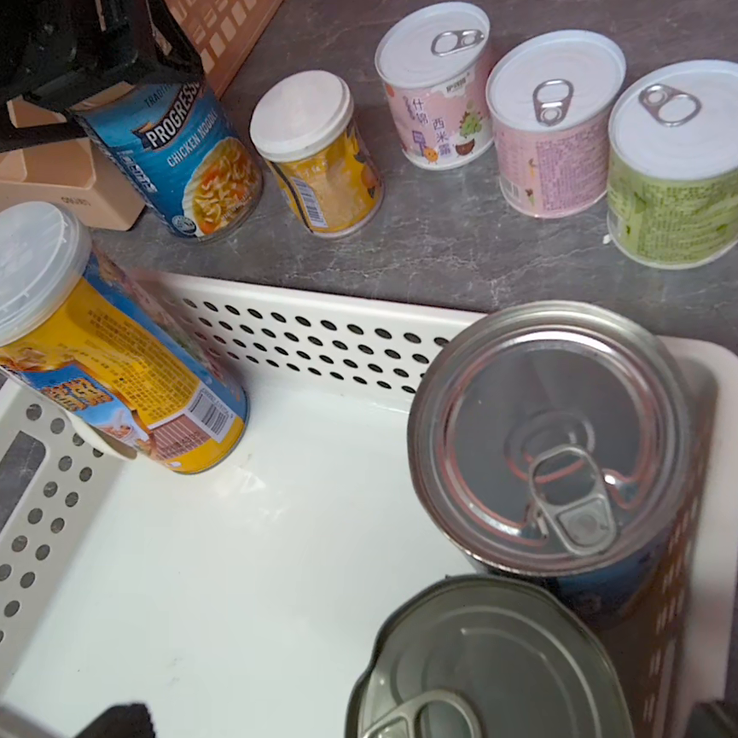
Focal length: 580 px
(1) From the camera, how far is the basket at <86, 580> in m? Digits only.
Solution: 0.329
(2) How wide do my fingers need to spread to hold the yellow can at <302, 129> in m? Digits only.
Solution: 0.057
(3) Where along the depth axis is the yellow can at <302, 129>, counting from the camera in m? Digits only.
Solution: 0.343
